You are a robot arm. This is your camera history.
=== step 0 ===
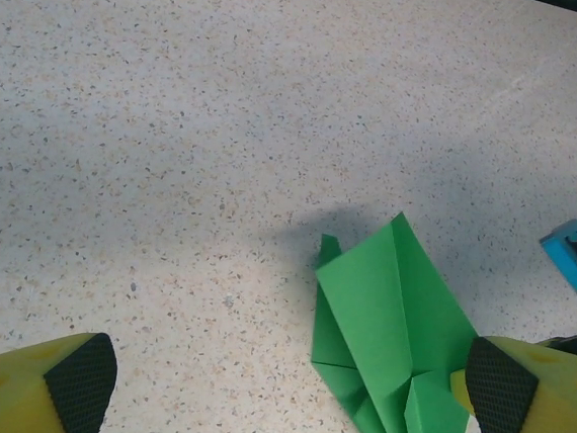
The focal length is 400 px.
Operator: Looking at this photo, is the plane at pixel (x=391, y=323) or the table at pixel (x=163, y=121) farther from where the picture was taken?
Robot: Looks like the table.
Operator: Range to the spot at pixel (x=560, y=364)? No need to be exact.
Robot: I'd estimate 0.07 metres.
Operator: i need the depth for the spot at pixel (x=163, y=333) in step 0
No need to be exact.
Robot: I'd say 0.25 metres.
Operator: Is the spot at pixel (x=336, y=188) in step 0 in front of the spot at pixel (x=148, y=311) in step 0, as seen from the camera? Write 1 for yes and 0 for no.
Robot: 0
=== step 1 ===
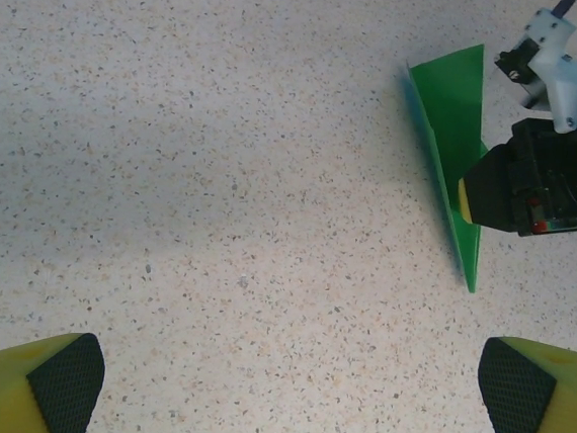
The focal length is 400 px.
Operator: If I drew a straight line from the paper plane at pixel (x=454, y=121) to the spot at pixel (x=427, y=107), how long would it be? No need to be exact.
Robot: 0.03 metres
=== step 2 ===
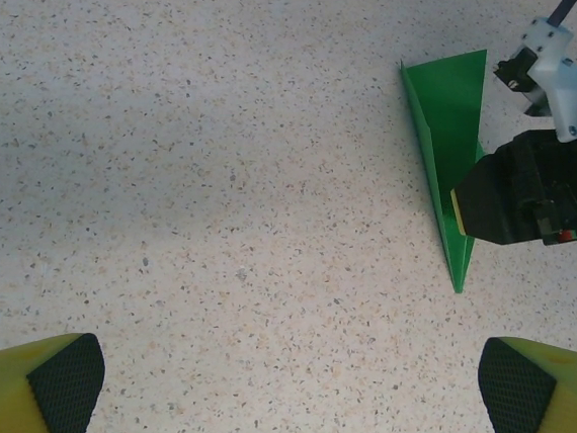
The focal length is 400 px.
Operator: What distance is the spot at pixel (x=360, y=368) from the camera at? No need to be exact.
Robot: The depth is 0.28 metres.
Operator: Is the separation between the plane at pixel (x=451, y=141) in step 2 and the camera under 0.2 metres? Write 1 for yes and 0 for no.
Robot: 0
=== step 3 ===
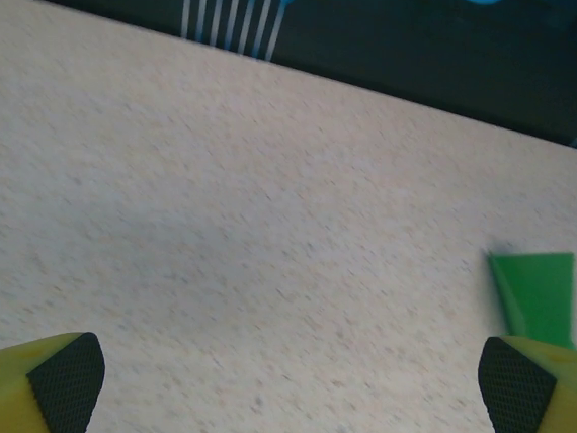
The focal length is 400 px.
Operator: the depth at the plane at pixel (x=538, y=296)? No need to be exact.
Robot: Approximately 0.38 metres.
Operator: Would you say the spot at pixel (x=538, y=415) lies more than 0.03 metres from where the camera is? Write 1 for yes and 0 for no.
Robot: 1
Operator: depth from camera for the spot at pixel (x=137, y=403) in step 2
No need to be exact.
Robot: I'd estimate 0.23 metres.
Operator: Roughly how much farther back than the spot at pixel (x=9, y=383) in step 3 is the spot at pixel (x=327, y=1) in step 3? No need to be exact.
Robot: Estimated 0.39 metres.
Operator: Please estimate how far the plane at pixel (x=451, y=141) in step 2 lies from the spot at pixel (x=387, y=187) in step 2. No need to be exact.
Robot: My estimate is 0.08 metres.
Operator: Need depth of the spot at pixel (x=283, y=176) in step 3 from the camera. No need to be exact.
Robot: 0.41 metres.
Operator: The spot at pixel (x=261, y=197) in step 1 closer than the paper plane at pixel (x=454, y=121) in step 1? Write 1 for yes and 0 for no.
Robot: 1
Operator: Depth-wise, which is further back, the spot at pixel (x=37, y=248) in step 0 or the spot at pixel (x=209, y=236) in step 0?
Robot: That would be the spot at pixel (x=209, y=236) in step 0.
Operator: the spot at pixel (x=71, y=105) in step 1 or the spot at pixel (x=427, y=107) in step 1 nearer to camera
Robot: The spot at pixel (x=71, y=105) in step 1 sits closer.
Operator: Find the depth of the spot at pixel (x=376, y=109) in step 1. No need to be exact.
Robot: The camera is 0.37 metres from the spot at pixel (x=376, y=109) in step 1.
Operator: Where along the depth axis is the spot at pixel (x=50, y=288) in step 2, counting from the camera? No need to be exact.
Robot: I'd estimate 0.23 metres.
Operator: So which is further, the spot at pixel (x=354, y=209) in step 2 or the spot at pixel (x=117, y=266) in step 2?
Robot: Looks like the spot at pixel (x=354, y=209) in step 2.
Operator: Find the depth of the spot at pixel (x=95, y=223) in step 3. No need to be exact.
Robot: The spot at pixel (x=95, y=223) in step 3 sits about 0.32 metres away.
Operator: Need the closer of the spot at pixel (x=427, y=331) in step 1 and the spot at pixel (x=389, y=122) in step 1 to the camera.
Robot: The spot at pixel (x=427, y=331) in step 1, it seems.
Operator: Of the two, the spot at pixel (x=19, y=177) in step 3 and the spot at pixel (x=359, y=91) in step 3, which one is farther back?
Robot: Looks like the spot at pixel (x=359, y=91) in step 3.
